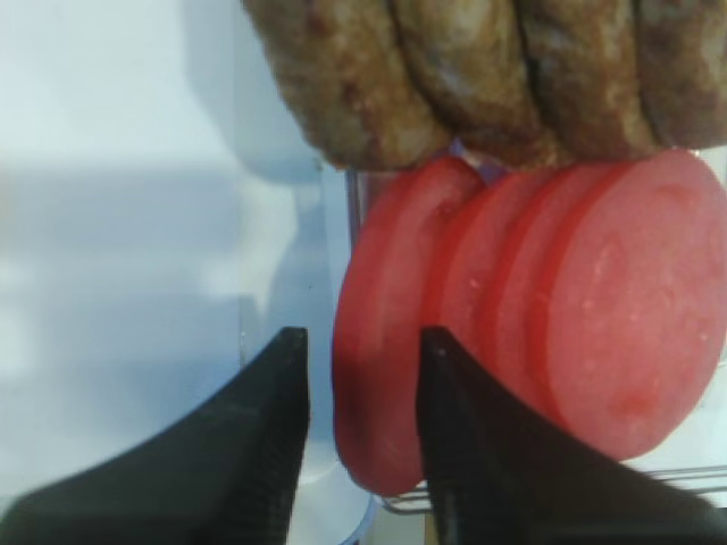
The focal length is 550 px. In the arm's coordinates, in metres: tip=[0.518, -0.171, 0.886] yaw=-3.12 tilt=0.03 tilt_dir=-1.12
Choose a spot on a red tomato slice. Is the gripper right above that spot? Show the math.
Red tomato slice: at (379, 305)
Going straight down, the gripper lands at: (364, 368)
Error right in the image ≈ 0.002 m
Error up in the image ≈ 0.018 m
Image right, in the arm's axes = (cos(yaw), sin(yaw)) = (cos(-3.12), sin(-3.12)) = (-1.000, -0.022)
Image up, in the arm's axes = (-sin(yaw), cos(yaw)) = (0.022, -1.000)
Move = error right · image right + error up · image up = 0.002 · (-1.000, -0.022) + 0.018 · (0.022, -1.000) = (-0.002, -0.018) m
Target = tip + move = (0.518, -0.171) + (-0.002, -0.018) = (0.516, -0.189) m
Length of the move = √((-0.002)² + (-0.018)²) = 0.018 m
Lined up (within 0.02 m)? 0.018 < 0.02, so yes
